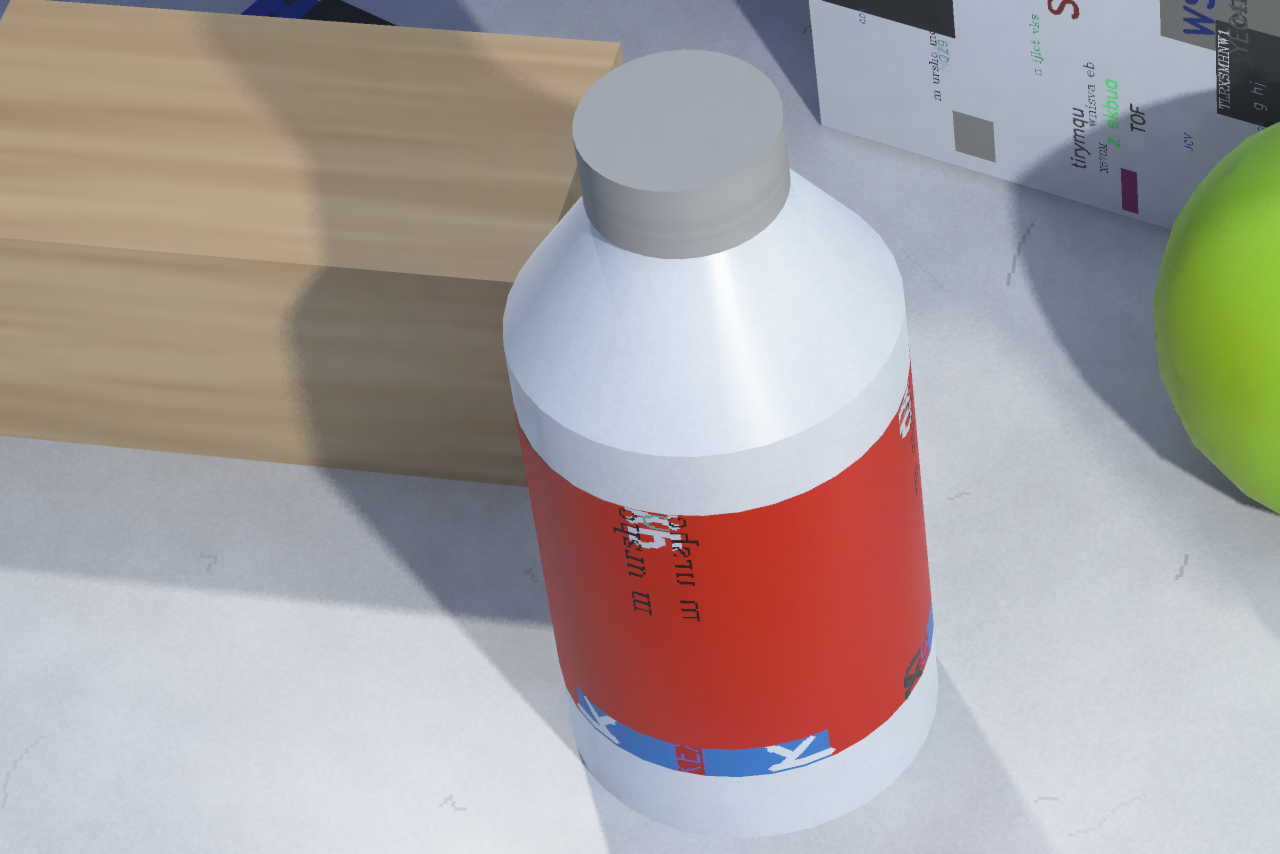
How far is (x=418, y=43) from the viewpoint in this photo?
2.530 ft

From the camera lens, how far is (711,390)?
64.1cm

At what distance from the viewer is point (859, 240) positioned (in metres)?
0.659

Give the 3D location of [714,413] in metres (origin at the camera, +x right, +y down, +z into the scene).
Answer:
(0.011, -0.002, 0.642)

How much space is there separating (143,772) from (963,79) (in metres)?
0.191

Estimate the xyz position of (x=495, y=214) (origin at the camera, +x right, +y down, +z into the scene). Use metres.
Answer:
(-0.024, -0.035, 0.739)

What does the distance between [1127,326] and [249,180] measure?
153 mm

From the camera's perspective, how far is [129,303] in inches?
29.60

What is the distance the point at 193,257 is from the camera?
740 mm

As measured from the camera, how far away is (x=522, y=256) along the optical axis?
731mm

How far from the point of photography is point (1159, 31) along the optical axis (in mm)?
757

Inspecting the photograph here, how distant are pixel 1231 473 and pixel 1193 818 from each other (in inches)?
2.27

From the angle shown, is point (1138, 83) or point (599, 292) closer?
point (599, 292)

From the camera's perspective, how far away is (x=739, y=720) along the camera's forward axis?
26.92 inches

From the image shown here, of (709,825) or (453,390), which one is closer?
(709,825)

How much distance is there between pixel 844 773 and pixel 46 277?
0.162 metres

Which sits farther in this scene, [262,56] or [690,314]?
[262,56]
